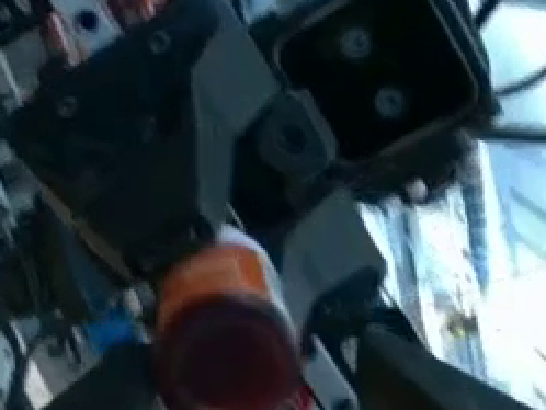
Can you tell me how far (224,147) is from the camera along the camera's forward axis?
0.440 ft

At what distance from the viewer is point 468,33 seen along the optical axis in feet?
0.648

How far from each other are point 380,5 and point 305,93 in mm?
30

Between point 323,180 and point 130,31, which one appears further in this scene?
point 323,180

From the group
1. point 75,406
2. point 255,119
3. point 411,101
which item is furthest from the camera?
point 411,101

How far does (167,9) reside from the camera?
0.156 metres

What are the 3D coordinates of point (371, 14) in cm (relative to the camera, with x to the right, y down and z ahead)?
(2.6, -5.1, 19.7)

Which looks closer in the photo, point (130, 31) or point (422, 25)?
point (130, 31)

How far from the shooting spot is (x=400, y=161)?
20.9 centimetres

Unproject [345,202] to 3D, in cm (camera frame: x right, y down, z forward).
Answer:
(1.7, 0.0, 17.8)

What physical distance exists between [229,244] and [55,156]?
6.2 cm

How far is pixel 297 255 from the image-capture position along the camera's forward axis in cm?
16.1

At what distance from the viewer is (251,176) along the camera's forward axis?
18.4cm

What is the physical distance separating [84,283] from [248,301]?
1.412 feet

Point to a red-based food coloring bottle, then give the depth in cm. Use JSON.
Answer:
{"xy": [224, 340], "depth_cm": 9.2}

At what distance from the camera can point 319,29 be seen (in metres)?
0.199

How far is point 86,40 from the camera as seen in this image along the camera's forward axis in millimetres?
160
